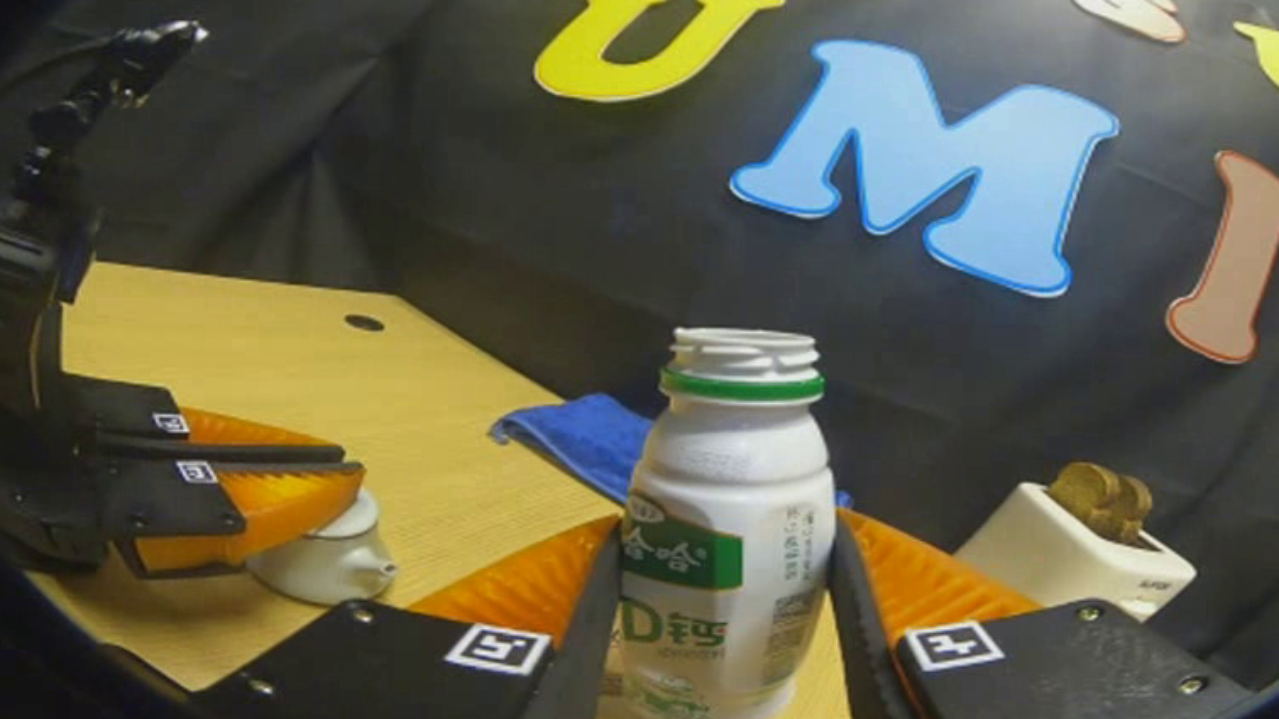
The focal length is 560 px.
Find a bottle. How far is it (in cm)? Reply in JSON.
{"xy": [730, 516], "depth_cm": 11.7}
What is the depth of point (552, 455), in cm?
46.9
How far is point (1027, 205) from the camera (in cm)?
45.0
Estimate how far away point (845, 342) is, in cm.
52.6
